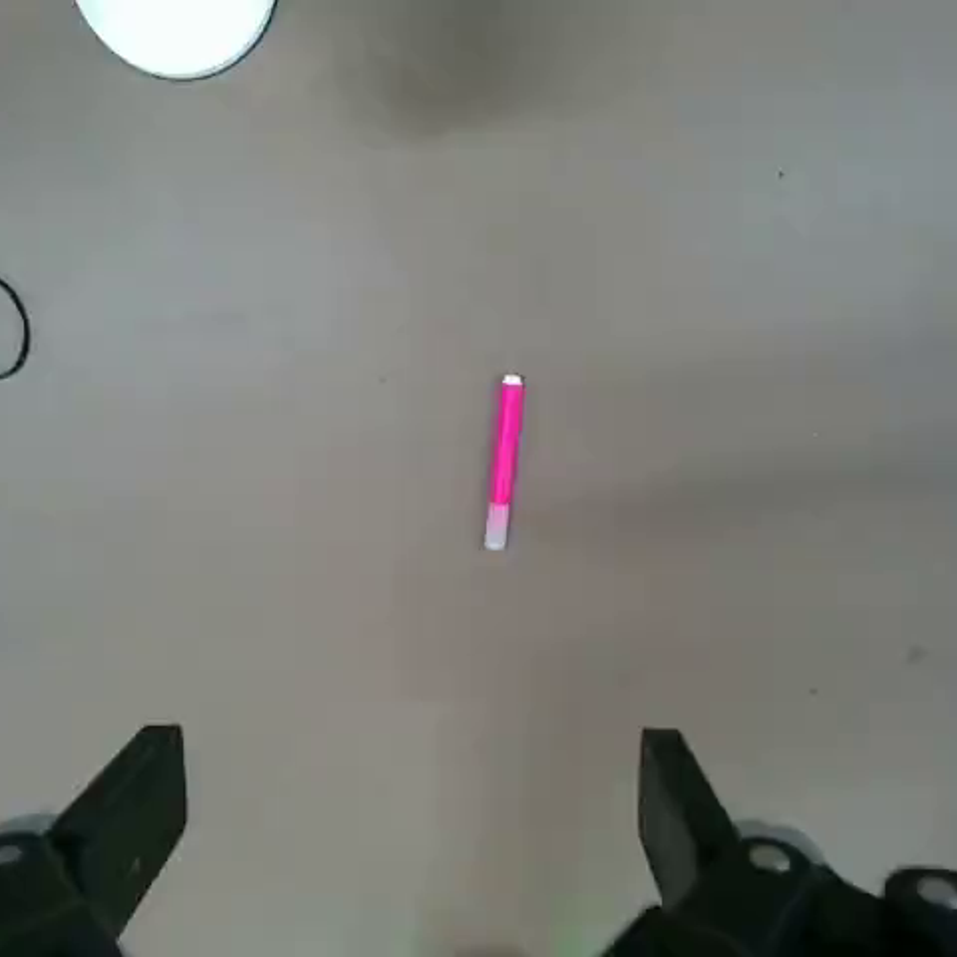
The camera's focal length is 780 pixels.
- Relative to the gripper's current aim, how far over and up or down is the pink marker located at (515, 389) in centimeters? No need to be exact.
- 4 centimetres right and 7 centimetres up in the gripper's own frame.
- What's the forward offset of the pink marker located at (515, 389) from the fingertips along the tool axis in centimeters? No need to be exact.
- Around 42 centimetres to go.
